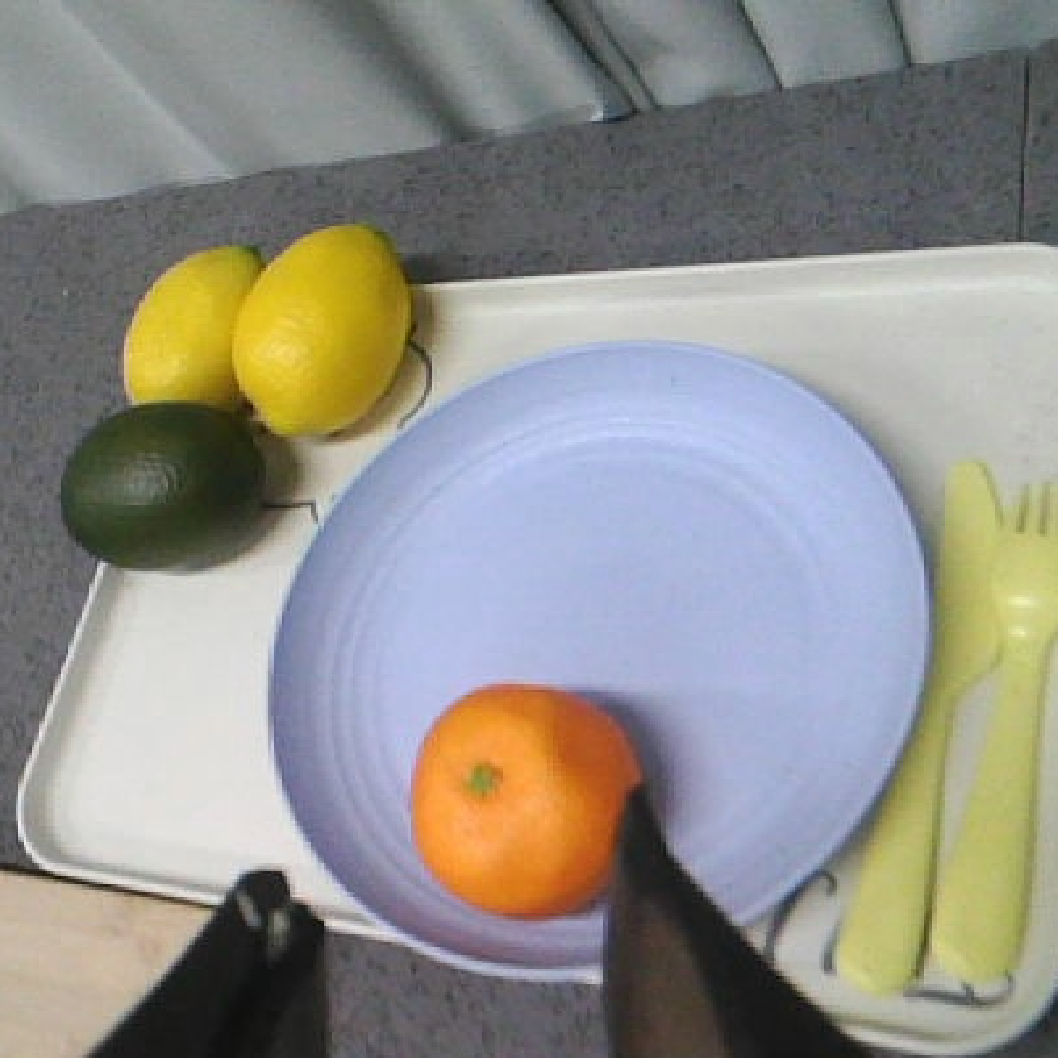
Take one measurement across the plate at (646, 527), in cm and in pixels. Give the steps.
Physical size ≈ 22.1 cm
Edge pixels: (277, 760), (919, 549)
Apparent size = √((919 − 277)² + (760 − 549)²) = 676 px
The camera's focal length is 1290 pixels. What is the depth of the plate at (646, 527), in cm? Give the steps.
Depth = focal length × physical size ÷ apparent size = 1290 × 22.1 ÷ 676 = 42.2 cm
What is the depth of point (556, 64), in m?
0.523
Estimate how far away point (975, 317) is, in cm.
43.6
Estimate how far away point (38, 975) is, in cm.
47.4
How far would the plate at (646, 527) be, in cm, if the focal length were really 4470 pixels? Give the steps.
Depth = focal length × physical size ÷ apparent size = 4470 × 22.1 ÷ 676 = 146.1 cm
